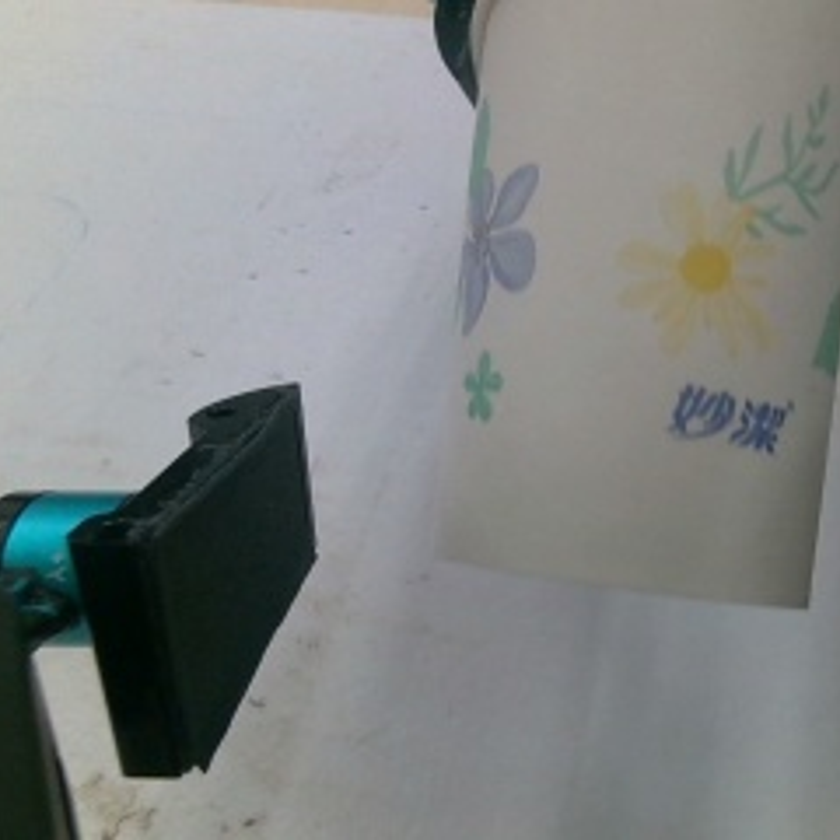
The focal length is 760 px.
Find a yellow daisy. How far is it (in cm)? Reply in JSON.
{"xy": [698, 285], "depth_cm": 8.8}
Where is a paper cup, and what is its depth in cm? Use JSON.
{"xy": [673, 110], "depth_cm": 8.8}
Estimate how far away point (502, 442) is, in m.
0.094
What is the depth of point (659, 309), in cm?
8.8
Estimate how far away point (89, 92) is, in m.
0.383
